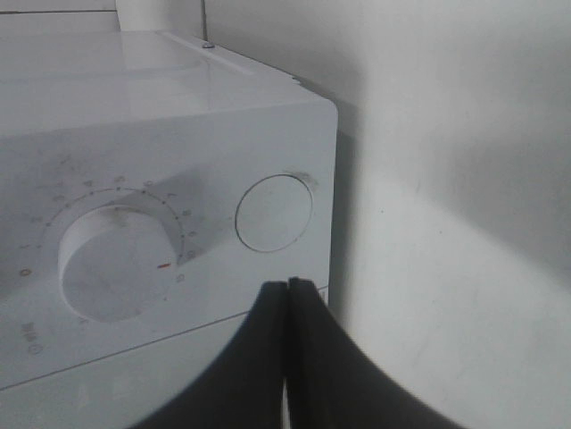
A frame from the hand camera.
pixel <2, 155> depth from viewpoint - 13.8 cm
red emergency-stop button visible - no
